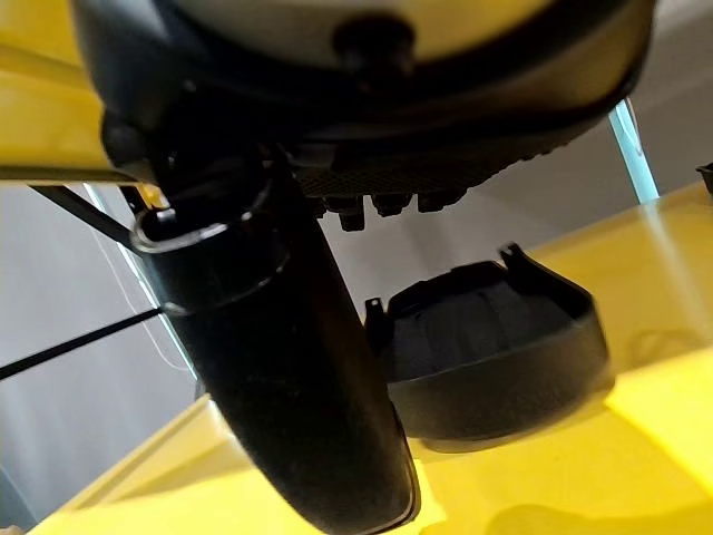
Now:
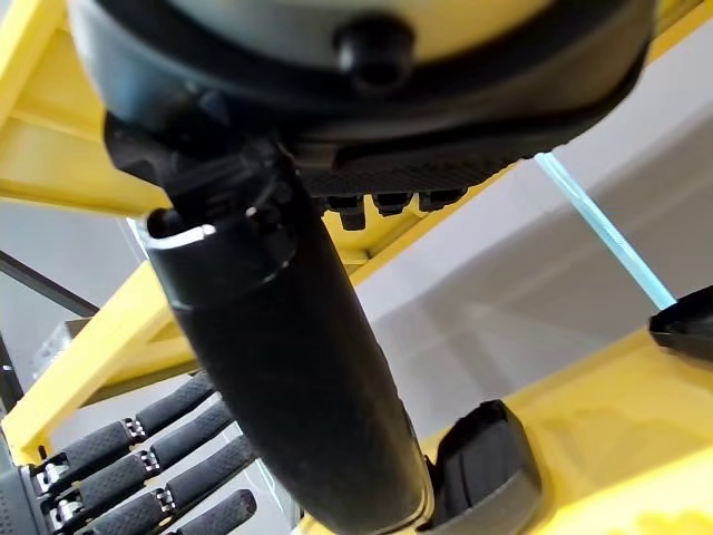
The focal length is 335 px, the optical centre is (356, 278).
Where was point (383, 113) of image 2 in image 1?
on the gripper
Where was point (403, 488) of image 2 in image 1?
on the gripper
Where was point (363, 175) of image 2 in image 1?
on the gripper
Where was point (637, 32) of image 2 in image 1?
on the gripper
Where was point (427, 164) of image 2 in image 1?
on the gripper
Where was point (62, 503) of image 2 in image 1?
out of view
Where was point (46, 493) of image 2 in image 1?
out of view
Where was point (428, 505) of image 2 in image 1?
on the gripper
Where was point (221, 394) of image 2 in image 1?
on the gripper
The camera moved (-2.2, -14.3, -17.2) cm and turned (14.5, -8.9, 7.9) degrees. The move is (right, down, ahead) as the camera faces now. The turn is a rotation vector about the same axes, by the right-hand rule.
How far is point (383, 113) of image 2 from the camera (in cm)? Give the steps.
In image 1: it moves with the camera, so can't triangulate
Depth by eye ≈ 5.0 cm
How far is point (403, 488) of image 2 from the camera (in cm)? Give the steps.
In image 1: it moves with the camera, so can't triangulate
Depth by eye ≈ 7.6 cm
